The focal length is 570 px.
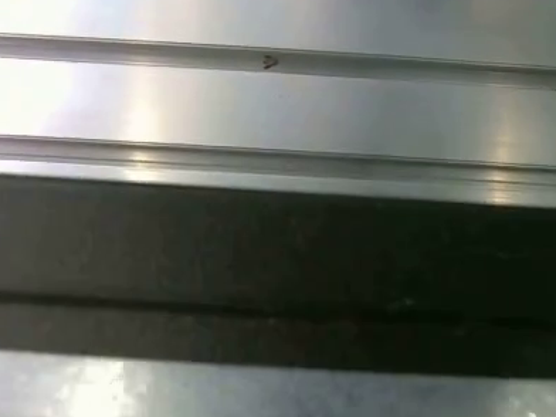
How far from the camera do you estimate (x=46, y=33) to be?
222mm

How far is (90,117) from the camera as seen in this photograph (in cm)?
22.2

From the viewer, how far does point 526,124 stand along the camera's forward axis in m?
0.218

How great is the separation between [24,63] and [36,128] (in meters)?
0.026

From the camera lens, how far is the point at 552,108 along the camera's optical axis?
0.218 metres

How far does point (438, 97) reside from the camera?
22.0cm

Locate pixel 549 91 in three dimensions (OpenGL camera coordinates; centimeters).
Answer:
(10.8, 4.6, -21.8)

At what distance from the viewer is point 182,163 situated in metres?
0.222

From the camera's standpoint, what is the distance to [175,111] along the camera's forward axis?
22.2 cm

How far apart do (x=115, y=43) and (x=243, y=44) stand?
0.050m

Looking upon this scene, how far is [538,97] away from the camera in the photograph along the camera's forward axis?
0.218 m

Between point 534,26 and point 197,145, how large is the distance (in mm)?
141

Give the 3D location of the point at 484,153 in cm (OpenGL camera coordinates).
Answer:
(8.1, 2.1, -21.7)

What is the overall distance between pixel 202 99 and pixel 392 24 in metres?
0.081

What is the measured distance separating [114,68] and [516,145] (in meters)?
0.161

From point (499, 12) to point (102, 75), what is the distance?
0.522 ft

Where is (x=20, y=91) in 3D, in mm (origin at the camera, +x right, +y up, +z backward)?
(-100, 45, -222)

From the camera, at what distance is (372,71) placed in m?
0.223
